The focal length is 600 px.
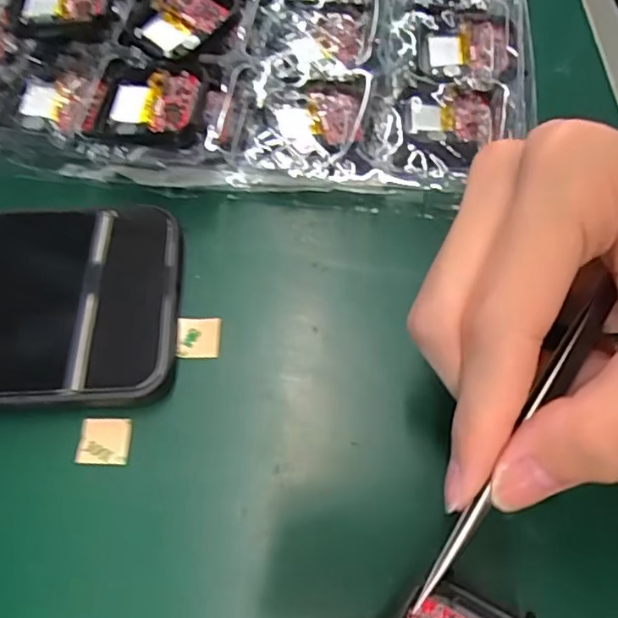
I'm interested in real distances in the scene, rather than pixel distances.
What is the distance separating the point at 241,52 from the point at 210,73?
0.72 inches

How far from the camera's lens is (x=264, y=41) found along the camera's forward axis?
26.3 centimetres

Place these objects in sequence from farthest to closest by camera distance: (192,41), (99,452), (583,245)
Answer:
(192,41) → (99,452) → (583,245)

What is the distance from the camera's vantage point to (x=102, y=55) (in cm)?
25.0

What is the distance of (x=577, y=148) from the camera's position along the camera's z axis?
0.496ft

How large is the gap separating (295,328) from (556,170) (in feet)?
0.34

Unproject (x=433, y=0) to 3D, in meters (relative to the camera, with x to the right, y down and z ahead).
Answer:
(0.055, -0.136, 0.267)

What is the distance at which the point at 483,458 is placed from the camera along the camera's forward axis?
0.15 meters

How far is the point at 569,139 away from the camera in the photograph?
15.1 centimetres

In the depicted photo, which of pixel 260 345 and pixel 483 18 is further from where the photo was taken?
pixel 483 18

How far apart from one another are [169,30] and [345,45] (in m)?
0.08

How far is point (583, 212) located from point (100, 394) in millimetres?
154

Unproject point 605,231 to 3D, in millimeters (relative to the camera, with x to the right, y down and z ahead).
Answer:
(73, -19, 149)

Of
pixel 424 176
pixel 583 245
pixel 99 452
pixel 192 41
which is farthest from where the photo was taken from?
pixel 192 41

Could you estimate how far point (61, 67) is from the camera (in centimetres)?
25.7

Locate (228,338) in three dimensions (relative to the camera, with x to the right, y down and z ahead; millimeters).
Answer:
(-29, 11, 218)

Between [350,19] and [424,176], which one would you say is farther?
[350,19]

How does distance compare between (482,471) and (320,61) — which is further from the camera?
(320,61)

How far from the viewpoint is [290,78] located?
0.25 metres

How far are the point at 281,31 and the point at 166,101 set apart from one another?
0.07 meters

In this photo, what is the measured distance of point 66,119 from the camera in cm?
24.9

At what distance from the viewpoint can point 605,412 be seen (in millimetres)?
138

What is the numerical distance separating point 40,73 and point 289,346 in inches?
6.37
